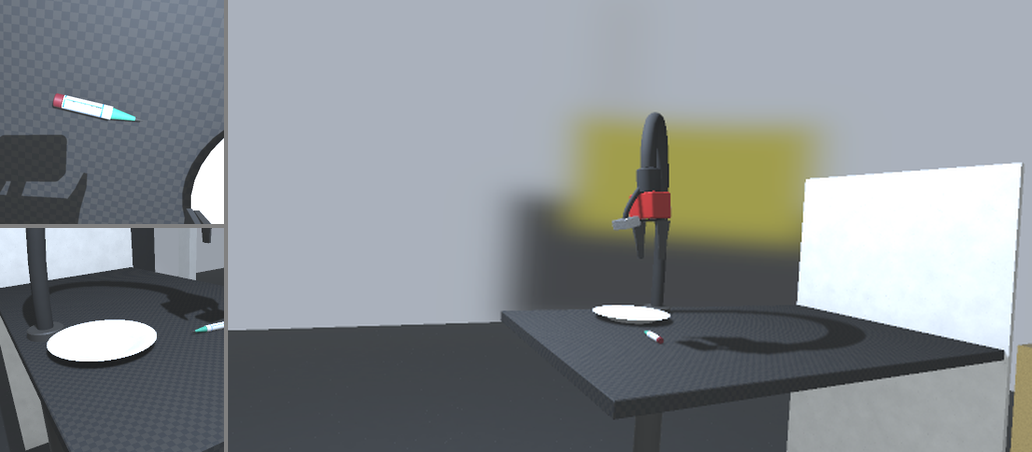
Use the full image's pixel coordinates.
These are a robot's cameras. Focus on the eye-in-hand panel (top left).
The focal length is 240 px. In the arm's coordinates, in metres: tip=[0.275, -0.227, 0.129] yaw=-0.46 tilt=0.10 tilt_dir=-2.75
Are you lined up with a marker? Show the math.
Marker: pixel (91, 108)
Where the gripper would land: (99, 91)
Error right in the image ≈ -0.007 m
Error up in the image ≈ -0.016 m
Image right, in the arm's axes = (cos(yaw), sin(yaw)) = (cos(-0.46), sin(-0.46)) = (0.896, -0.444)
Image up, in the arm's axes = (-sin(yaw), cos(yaw)) = (0.444, 0.896)
Move = error right * image right + error up * image up = -0.007 * (0.896, -0.444) + (-0.016) * (0.444, 0.896) = (-0.013, -0.011) m
Goal = tip + move = (0.275, -0.227) + (-0.013, -0.011) = (0.262, -0.238) m
Length of the move = sqrt((-0.013)^2 + (-0.011)^2) = 0.017 m
Lined up (within 0.02 m)? 0.017 < 0.02, so yes
